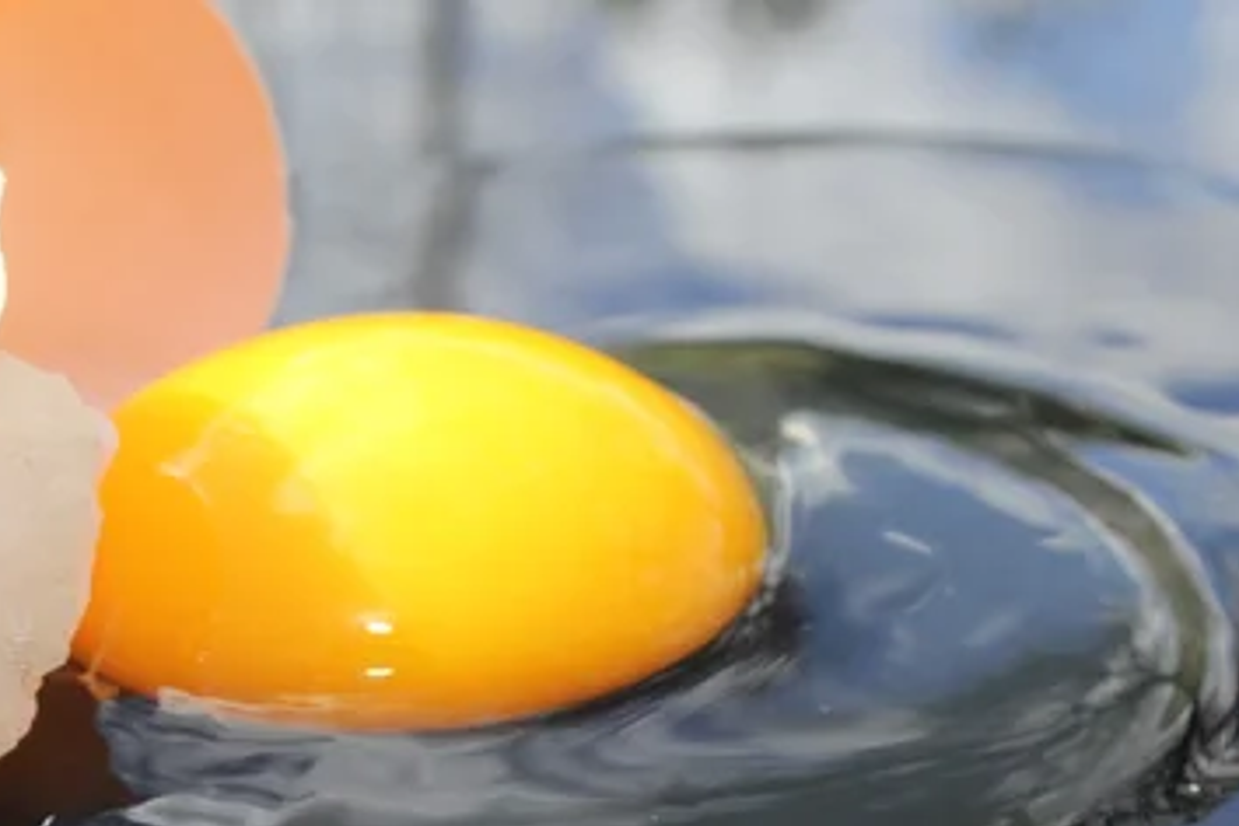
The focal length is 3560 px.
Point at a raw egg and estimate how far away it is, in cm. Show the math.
Location: (411, 530)
Edges: (103, 537), (761, 516)
Size in the image = √((761 − 103)² + (537 − 516)²) = 658 px
True size ≈ 4.2 cm
Depth = focal length × true size ÷ size in the image = 3560 × 4.2 ÷ 658 = 22.7 cm
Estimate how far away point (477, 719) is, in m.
0.229
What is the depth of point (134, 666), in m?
0.229
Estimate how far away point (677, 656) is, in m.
0.233
